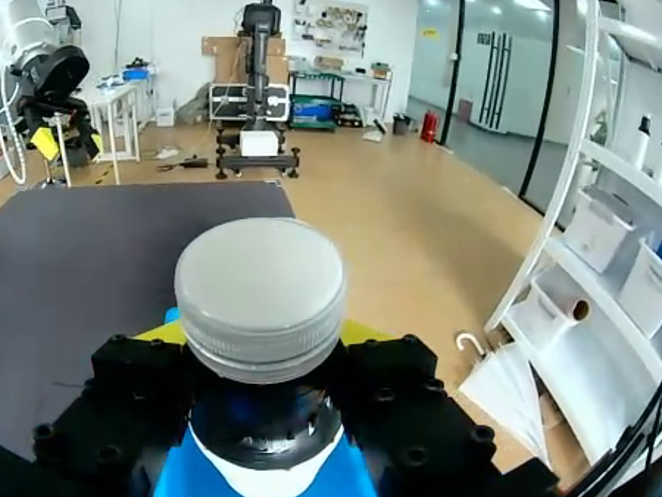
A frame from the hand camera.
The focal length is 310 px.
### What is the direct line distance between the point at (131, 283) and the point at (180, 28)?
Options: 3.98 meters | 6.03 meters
3.98 meters

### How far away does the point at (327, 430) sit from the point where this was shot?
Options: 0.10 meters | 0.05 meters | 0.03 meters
0.10 meters

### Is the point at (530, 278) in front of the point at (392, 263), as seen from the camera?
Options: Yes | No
Yes

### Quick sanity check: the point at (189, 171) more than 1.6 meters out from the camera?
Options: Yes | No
Yes

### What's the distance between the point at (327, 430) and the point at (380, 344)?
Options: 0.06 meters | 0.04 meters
0.04 meters

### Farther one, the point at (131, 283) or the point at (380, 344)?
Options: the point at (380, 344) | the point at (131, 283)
the point at (131, 283)

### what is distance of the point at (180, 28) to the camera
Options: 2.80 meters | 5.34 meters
2.80 meters

